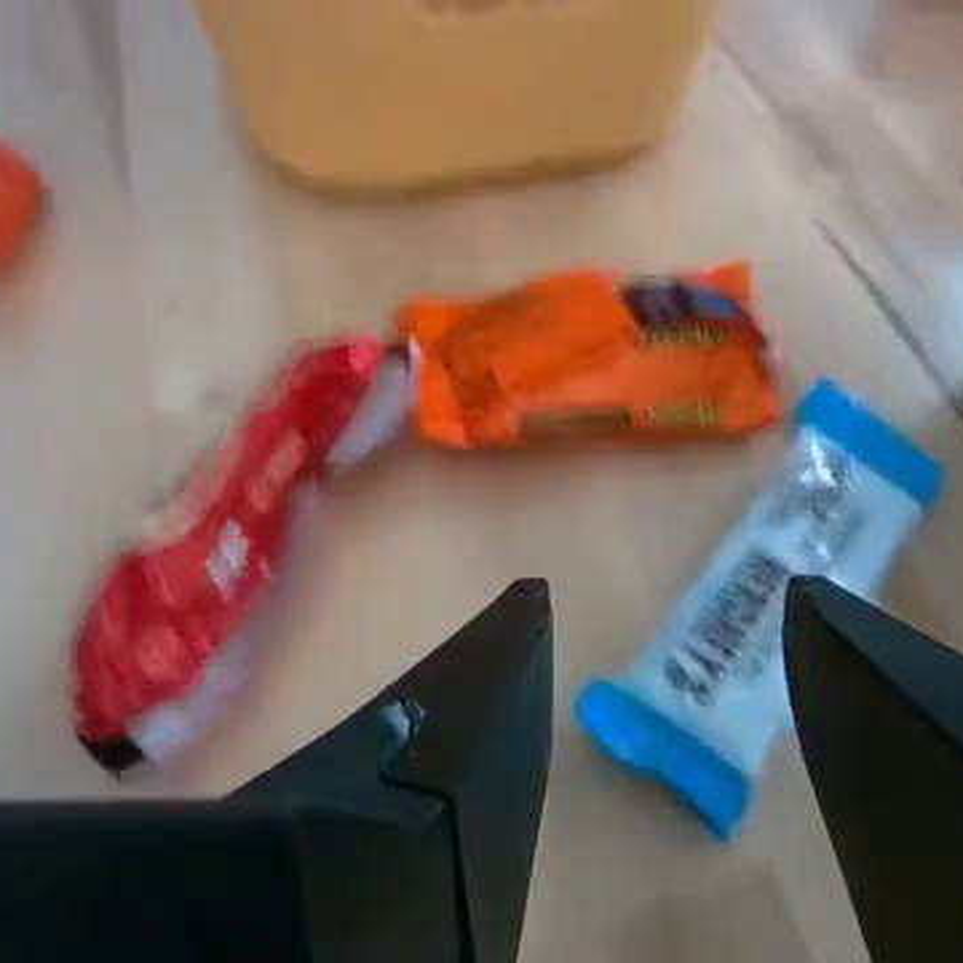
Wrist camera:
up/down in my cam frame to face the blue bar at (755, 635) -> Down, in the camera frame.
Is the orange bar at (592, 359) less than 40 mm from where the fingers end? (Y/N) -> N
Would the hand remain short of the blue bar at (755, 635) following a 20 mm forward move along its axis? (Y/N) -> Y
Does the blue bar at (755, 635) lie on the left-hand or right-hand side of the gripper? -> Going by the photo, right.
